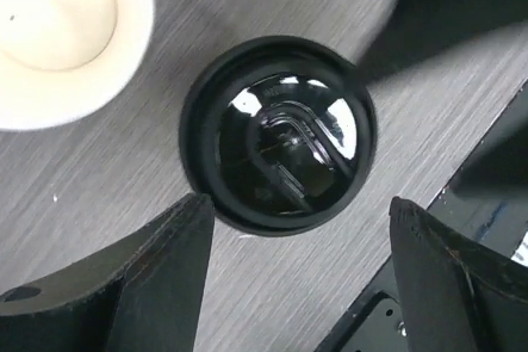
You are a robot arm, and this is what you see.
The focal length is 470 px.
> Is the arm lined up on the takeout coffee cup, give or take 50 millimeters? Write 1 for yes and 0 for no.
0
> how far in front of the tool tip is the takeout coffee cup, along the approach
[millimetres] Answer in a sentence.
The forward offset of the takeout coffee cup from the gripper's fingertips along the tool axis is 117 millimeters.
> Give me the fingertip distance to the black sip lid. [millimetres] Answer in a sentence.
The black sip lid lies roughly 50 millimeters from the fingertips.
